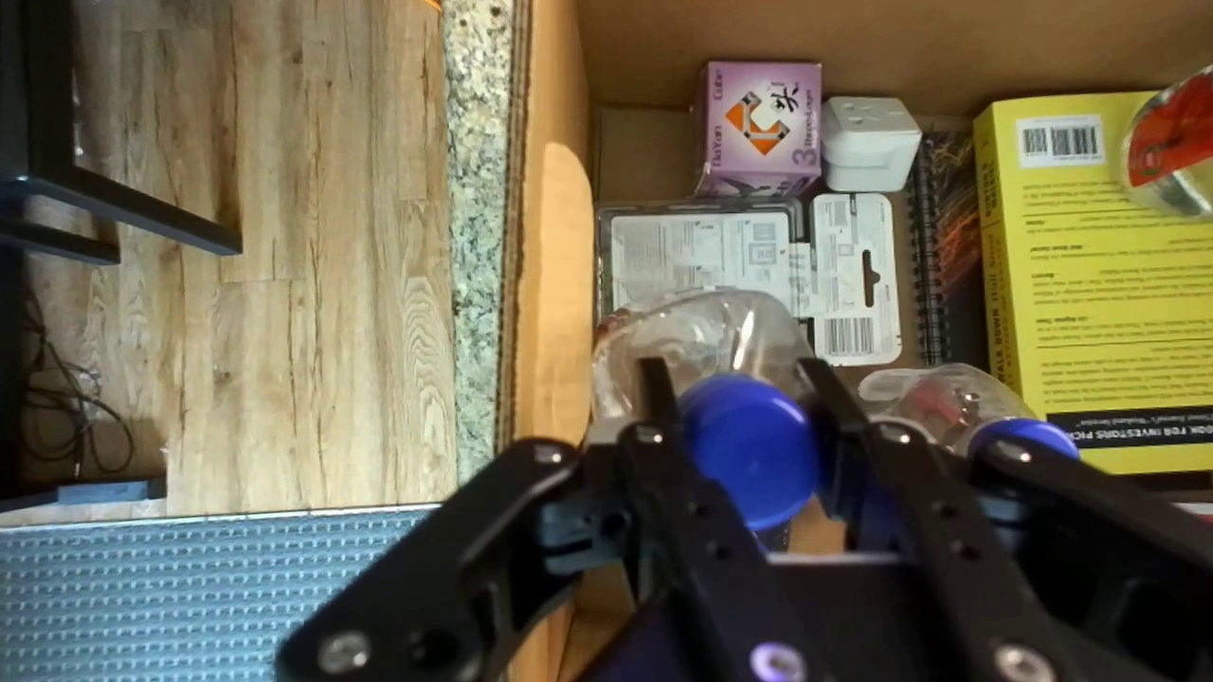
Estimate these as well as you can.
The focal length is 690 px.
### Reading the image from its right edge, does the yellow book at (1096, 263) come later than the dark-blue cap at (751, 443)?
No

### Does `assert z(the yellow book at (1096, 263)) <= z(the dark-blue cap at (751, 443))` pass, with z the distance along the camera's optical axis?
No

